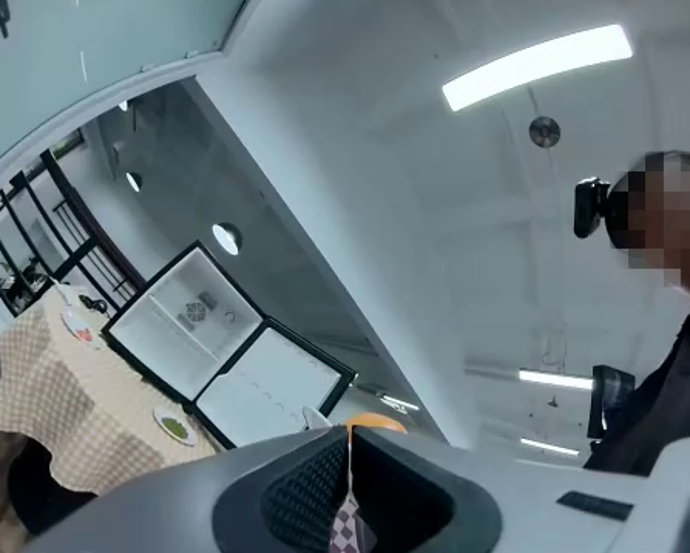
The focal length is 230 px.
> The point at x=164, y=369 further away than the point at x=449, y=396?
no
> How far does the point at x=391, y=136 lie from the point of view of this shot?
2.51m
> How far into the scene is the point at x=307, y=403, counting from the camera?
0.68m
> What's the distance to the point at x=388, y=334 from the camera position?
2.62m
> Q: distance between the point at x=378, y=115 and the point at x=449, y=396?
4.36m
